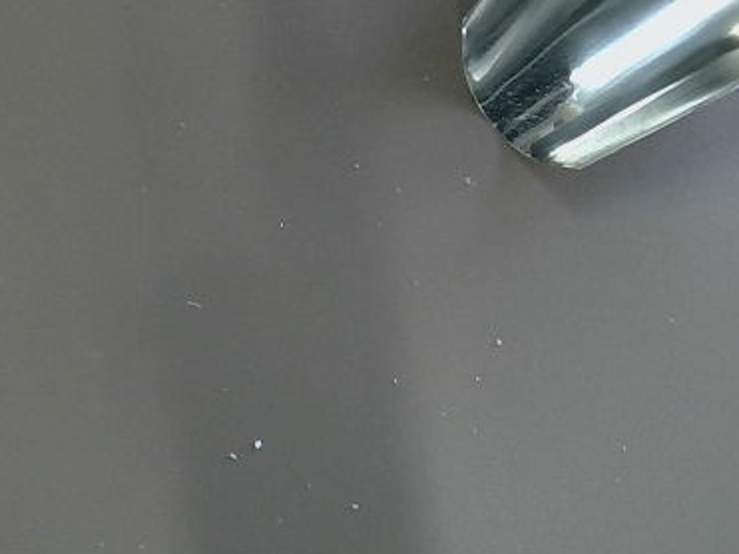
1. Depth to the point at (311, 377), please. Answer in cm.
around 36.3 cm
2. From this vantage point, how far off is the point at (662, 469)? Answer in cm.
around 34.8 cm
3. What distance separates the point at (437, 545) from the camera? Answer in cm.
around 36.0 cm
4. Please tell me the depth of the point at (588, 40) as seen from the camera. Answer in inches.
around 12.6 in
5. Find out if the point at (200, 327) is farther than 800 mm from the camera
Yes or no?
no
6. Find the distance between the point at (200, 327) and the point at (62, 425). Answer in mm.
around 68 mm
